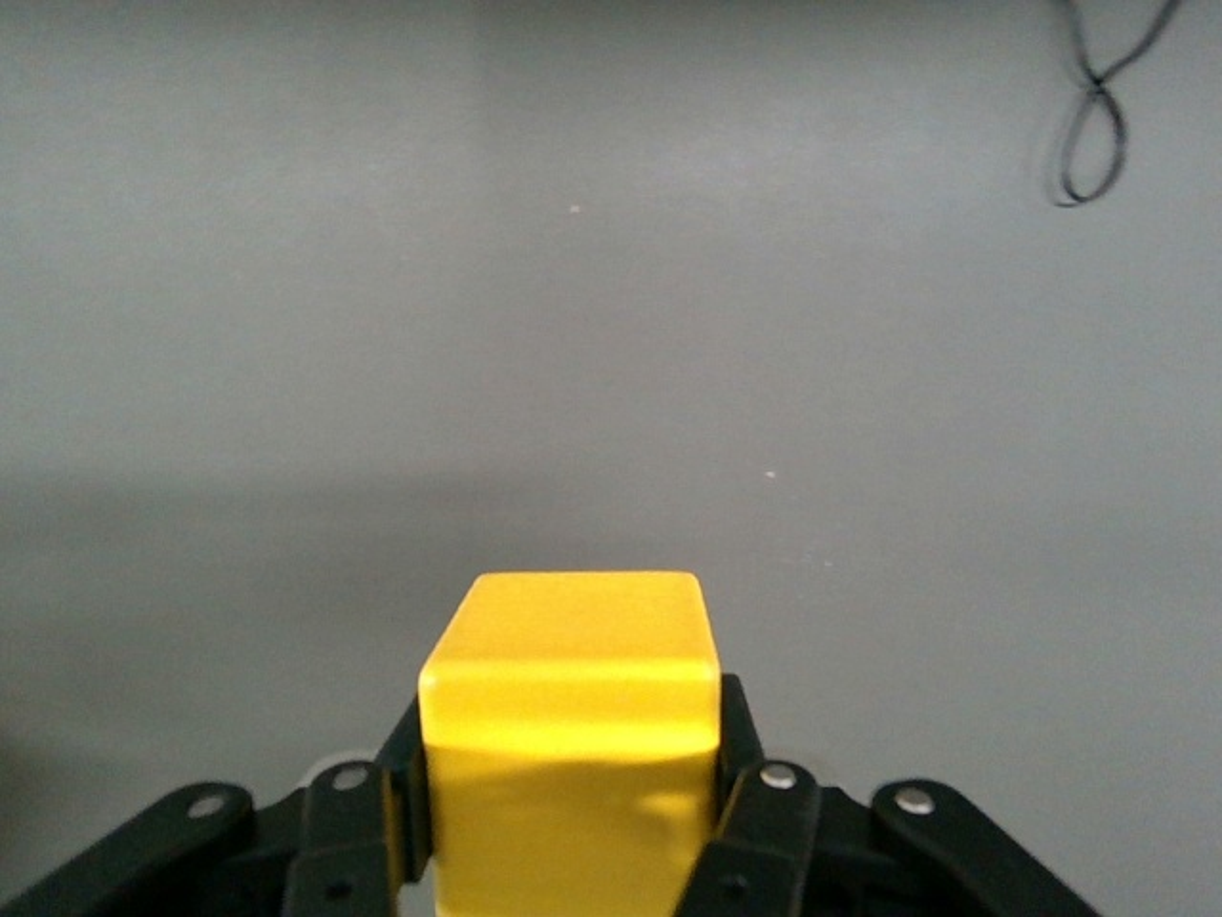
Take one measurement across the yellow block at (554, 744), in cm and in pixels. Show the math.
Physical span ~ 4.6 cm
Edges: (426, 744), (716, 744)
Apparent span = 716 - 426 = 290 px
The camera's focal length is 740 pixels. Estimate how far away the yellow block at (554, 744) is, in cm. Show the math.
Distance = focal length * physical span / apparent span = 740 * 4.6 / 290 = 11.7 cm
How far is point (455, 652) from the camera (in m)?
0.121
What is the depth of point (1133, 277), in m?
0.512
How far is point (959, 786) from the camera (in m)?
0.621
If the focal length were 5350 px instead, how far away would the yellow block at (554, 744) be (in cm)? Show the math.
Distance = focal length * physical span / apparent span = 5350 * 4.6 / 290 = 84.9 cm
